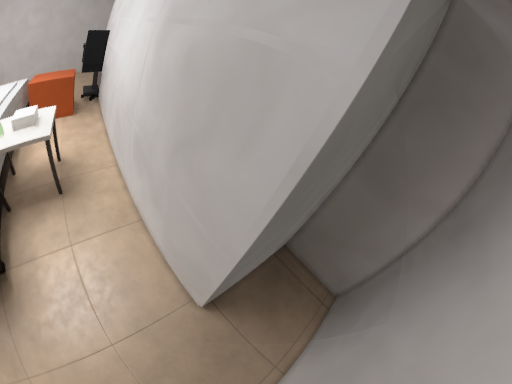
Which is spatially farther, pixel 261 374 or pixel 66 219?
pixel 66 219

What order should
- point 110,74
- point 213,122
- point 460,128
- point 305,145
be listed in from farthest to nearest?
1. point 110,74
2. point 460,128
3. point 213,122
4. point 305,145

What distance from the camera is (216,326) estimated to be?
0.838 m

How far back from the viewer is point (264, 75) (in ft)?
1.068

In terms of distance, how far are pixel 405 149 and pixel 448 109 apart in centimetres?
35.1

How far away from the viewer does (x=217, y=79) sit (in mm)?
403

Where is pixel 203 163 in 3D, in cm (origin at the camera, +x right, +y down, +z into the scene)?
(-14.3, -7.7, 51.1)

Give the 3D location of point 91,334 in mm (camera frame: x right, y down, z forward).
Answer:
(-771, 668, 493)

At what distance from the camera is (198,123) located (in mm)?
485

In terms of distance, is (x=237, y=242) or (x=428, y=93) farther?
(x=428, y=93)

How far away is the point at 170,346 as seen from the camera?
658 mm

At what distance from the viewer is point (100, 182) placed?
1113mm

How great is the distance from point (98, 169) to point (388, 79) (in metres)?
1.768

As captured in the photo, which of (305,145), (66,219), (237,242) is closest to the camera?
(305,145)

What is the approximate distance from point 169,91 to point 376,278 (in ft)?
4.734

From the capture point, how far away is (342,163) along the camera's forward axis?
61.0 centimetres

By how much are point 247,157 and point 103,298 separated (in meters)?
0.996

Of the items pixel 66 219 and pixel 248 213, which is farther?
pixel 66 219

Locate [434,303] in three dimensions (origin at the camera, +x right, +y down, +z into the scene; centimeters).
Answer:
(62.0, 38.7, 38.6)

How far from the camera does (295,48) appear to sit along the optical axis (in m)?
0.271

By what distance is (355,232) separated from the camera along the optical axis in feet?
3.587

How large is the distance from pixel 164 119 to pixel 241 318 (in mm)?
1047

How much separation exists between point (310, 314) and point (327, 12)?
1456mm
